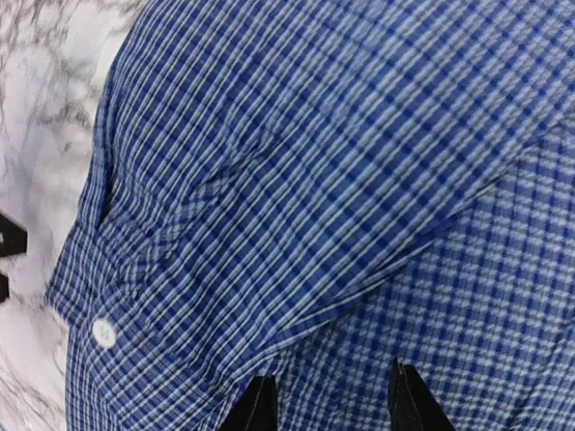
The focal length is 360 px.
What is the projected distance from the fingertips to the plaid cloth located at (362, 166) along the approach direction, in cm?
approximately 4.6 cm
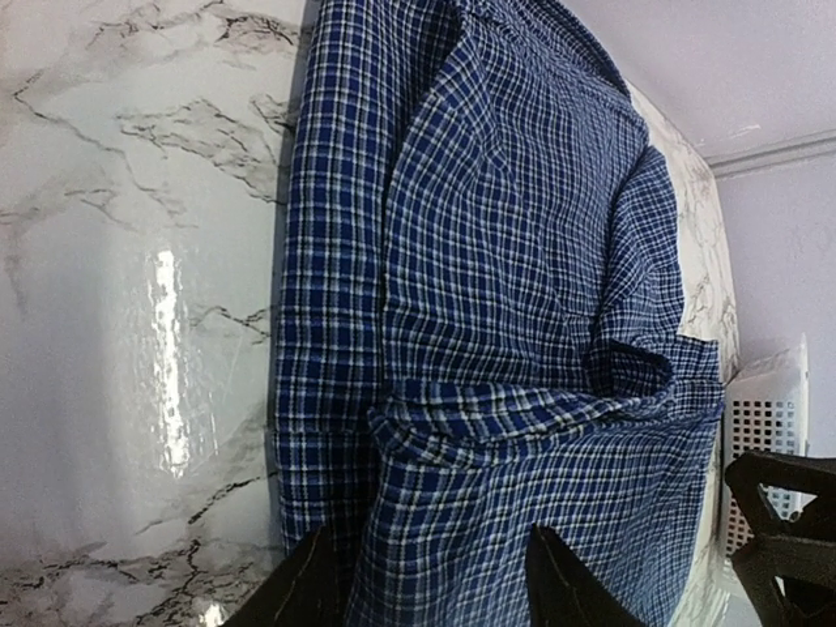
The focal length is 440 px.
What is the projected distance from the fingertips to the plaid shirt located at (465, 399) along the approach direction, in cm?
approximately 1.4 cm
